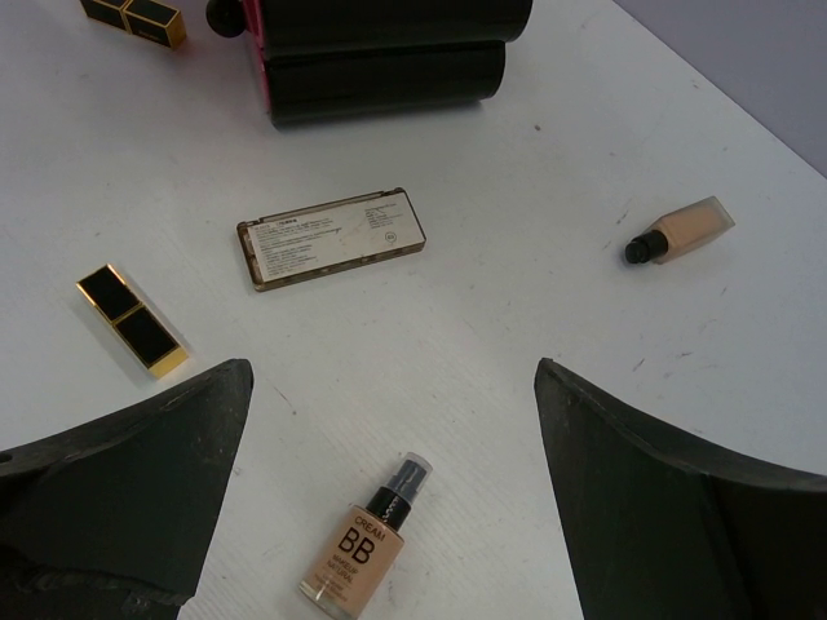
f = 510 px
Ignore everything else; how wide is the tan bottle near (679, 230), in m? Answer in JSON.
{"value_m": 0.034}
which is nearer, the tan bottle near (679, 230) or the lipstick near (129, 319)
Answer in JSON.
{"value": "lipstick"}
Estimate the distance from the camera to the BB cream bottle near (355, 549). I need it in m. Answer in JSON.
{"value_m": 0.269}
How far off is the palette near (331, 238) from whoever took this picture, in m? Answer in JSON.
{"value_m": 0.363}
